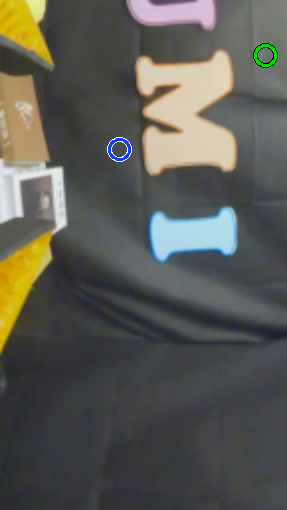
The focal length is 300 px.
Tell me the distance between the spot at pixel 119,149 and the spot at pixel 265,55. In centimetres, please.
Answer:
around 61.6 centimeters
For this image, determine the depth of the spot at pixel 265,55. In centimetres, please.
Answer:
around 71.0 centimeters
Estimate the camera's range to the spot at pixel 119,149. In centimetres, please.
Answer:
around 89.3 centimeters
